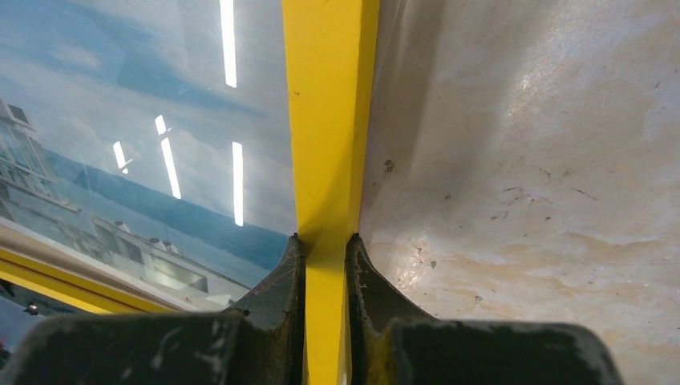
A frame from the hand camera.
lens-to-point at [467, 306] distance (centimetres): 17.3
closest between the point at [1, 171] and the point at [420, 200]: point at [420, 200]
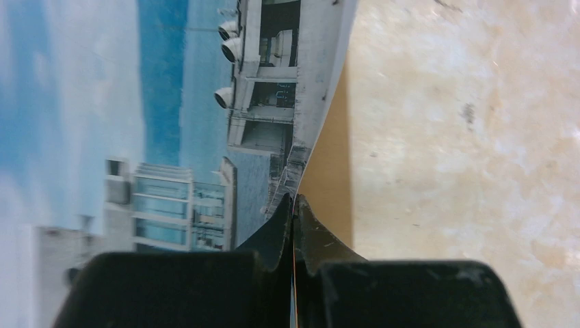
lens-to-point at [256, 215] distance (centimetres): 16.4
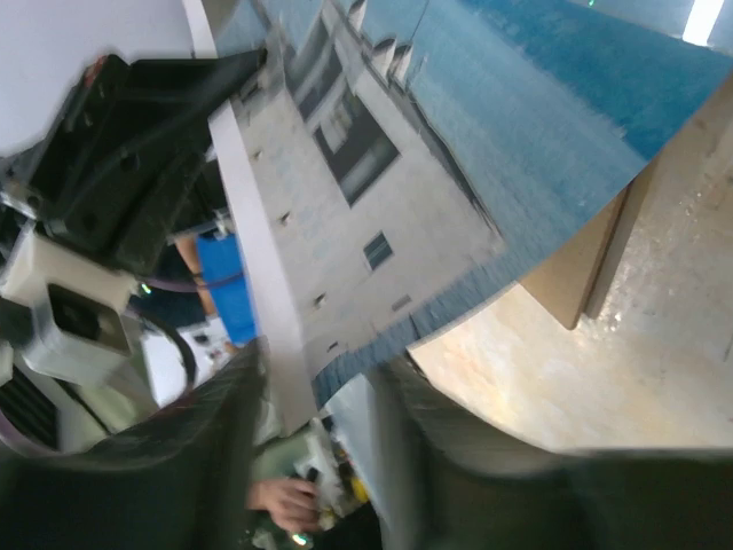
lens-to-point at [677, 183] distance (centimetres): 10.7
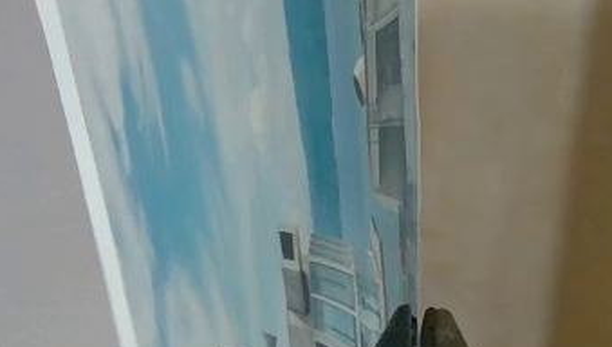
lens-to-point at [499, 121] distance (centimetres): 38.1
